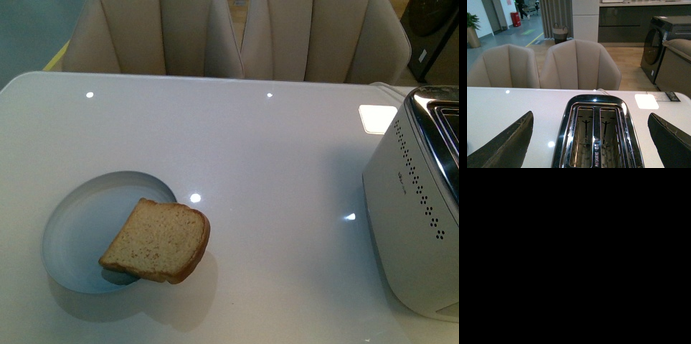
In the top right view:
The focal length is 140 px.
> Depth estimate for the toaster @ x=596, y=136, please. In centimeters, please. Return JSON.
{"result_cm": 27}
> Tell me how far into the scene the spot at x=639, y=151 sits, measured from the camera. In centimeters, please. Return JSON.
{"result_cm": 24}
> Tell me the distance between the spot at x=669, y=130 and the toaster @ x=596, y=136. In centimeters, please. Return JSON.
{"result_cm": 20}
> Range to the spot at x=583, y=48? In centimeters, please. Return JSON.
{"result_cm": 87}
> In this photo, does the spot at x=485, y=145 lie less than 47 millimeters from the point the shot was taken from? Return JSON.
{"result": false}
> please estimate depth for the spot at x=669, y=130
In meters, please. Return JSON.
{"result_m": 0.08}
